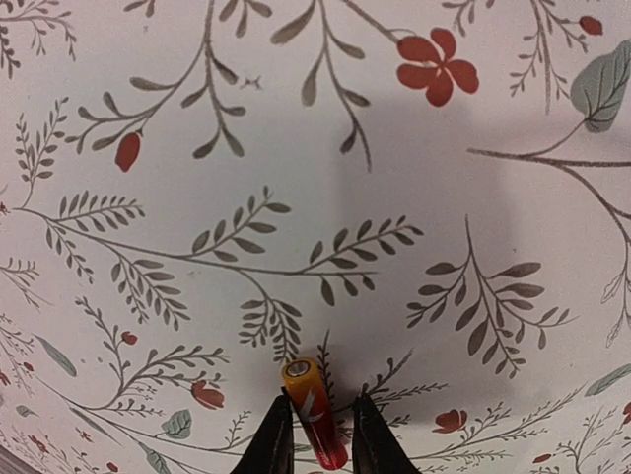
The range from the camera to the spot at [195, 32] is 68 mm.
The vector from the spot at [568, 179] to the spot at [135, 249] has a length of 119 mm.
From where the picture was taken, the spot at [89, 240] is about 88 mm away.
